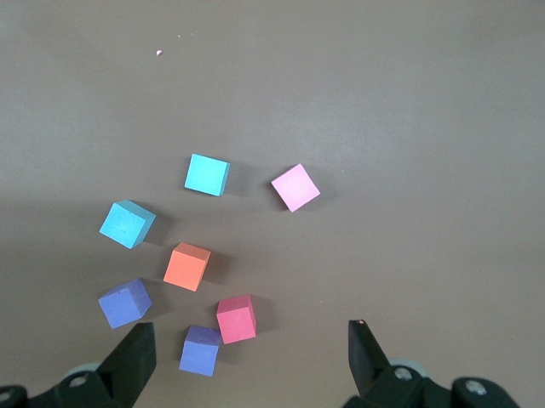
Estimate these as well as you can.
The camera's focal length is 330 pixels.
In the direction the gripper is pointing, how far off is the orange block at 188,263?
400 mm
Tool tip moves 600 mm along its heading. Still short of the pink block at 294,186 afterwards?
No
Is the pink block at 294,186 leftward or rightward of the gripper?
Right
how far sideways is the orange block at 188,263 from the tool tip
Left: 134 mm
